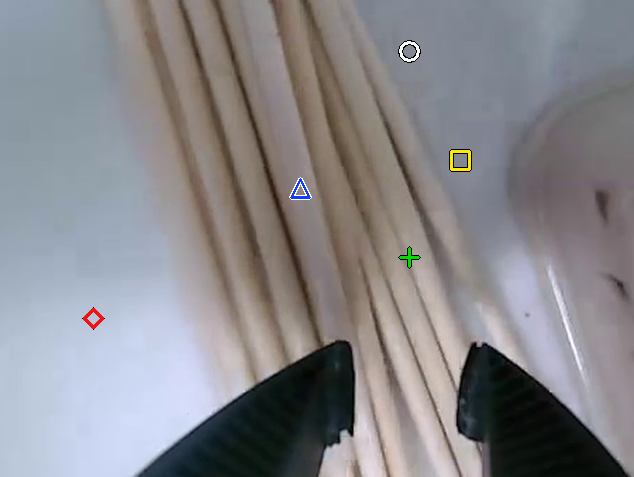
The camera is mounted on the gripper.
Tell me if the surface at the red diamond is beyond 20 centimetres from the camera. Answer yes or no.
No
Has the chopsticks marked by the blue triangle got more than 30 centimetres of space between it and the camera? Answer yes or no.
No
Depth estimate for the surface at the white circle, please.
Roughly 13 centimetres
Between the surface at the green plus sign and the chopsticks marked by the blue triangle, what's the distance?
Roughly 3 centimetres
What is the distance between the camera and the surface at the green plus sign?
Roughly 14 centimetres
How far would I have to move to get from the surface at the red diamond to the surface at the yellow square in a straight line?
Roughly 9 centimetres
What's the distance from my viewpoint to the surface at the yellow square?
Roughly 14 centimetres
